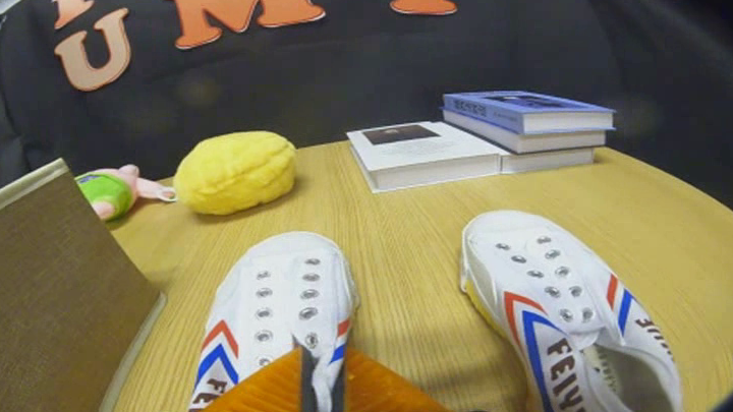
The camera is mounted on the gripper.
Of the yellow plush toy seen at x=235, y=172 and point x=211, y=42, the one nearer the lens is the yellow plush toy seen at x=235, y=172.
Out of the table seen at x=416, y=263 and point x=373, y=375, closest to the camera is point x=373, y=375.
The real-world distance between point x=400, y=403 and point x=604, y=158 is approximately 20.5in.
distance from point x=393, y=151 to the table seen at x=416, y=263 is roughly 9.8in
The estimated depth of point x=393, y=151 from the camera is 18.1in.
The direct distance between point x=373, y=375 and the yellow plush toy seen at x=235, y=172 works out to 12.0in.
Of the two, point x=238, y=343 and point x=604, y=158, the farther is point x=604, y=158.
